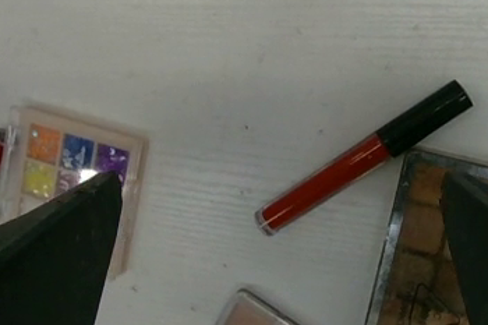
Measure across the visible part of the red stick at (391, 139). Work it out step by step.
Physical size ≈ 10.3 cm
Endpoints: (261, 227), (464, 91)
Size in pixels = √((464 - 261)² + (227 - 91)²) = 244 px
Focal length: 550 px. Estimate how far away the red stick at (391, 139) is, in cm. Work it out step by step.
Depth = focal length × physical size / size in pixels = 550 × 10.3 / 244 = 23.2 cm
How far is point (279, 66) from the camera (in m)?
0.24
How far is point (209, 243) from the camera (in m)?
0.26
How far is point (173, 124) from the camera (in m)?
0.26
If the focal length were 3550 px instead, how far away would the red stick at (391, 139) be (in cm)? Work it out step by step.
Depth = focal length × physical size / size in pixels = 3550 × 10.3 / 244 = 149.9 cm
